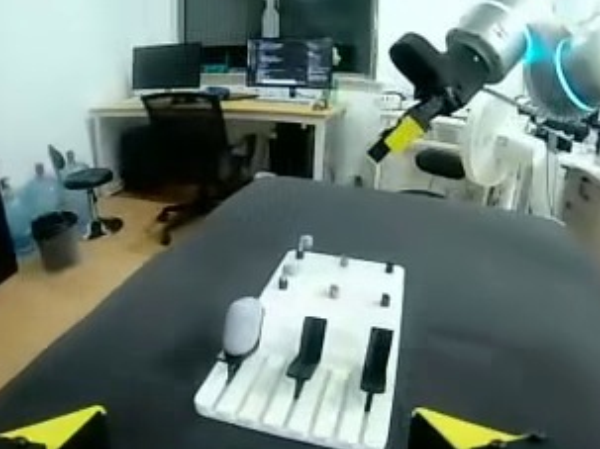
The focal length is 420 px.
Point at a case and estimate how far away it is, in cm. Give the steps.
Pixel: (238, 327)
Edges: (237, 359), (247, 297)
Size in the image = √((247 - 237)² + (359 - 297)²) = 63 px
Actual size ≈ 5.4 cm
Distance = focal length · actual size / size in the image = 420 · 5.4 / 63 = 36.0 cm
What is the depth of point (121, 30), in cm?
272.1
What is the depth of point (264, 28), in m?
2.944
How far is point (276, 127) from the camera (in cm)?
246.3
